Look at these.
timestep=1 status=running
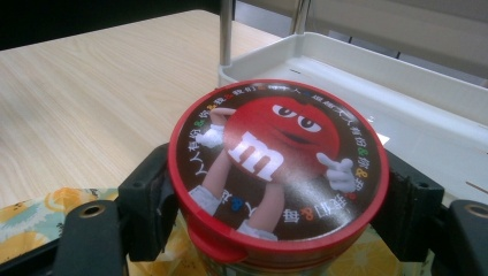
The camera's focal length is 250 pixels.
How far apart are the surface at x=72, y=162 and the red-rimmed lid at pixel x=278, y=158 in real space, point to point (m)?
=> 0.264 m
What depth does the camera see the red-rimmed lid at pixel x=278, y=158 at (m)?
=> 0.074 m
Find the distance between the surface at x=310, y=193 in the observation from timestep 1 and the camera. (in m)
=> 0.067 m
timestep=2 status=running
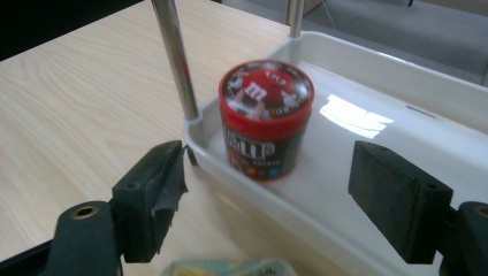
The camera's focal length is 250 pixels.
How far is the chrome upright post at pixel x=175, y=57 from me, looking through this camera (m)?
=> 0.163 m
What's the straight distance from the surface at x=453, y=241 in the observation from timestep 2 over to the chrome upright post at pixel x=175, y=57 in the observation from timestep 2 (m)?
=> 0.160 m
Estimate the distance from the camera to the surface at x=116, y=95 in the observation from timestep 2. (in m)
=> 0.333 m
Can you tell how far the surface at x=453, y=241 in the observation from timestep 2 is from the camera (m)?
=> 0.062 m
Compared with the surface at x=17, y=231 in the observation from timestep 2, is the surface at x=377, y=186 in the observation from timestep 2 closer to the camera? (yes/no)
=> Yes
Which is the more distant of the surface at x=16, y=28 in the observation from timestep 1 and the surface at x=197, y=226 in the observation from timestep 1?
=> The surface at x=16, y=28 in the observation from timestep 1
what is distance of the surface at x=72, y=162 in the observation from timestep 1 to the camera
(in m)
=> 0.258 m
